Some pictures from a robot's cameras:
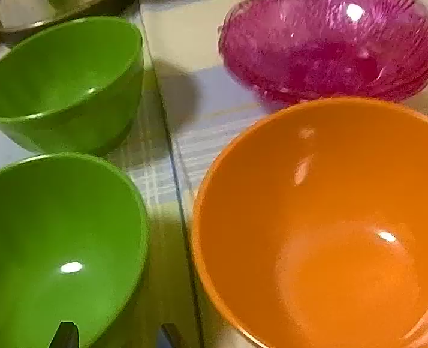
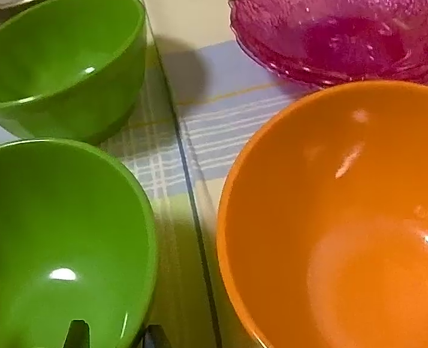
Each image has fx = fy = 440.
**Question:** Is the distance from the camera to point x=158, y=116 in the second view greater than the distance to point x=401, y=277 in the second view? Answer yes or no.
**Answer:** Yes.

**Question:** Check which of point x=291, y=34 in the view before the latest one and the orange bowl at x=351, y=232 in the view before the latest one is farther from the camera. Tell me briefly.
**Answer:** It's point x=291, y=34 in the view before the latest one.

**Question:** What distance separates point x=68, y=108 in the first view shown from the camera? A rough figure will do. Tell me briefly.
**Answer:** 12 inches.

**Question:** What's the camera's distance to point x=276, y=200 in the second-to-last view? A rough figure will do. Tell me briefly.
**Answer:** Point x=276, y=200 in the second-to-last view sits about 10 inches away.

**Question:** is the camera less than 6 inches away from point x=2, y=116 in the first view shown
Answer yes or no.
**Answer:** No.

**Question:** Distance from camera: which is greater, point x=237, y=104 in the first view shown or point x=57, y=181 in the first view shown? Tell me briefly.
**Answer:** Point x=237, y=104 in the first view shown lies farther out.

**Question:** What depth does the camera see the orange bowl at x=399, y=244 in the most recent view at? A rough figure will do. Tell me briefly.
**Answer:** That's 9 inches.

